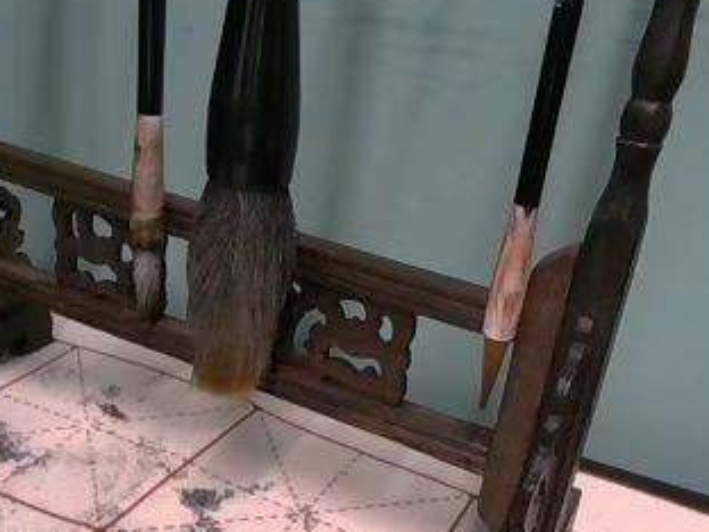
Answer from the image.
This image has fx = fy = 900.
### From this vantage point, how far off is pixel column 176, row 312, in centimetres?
34.9 cm

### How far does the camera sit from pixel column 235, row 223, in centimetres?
25.7 cm

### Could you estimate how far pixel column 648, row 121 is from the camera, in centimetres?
22.1 cm

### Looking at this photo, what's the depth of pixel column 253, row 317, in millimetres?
267 mm

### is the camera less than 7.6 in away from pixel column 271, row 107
no

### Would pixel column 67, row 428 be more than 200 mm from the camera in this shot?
yes

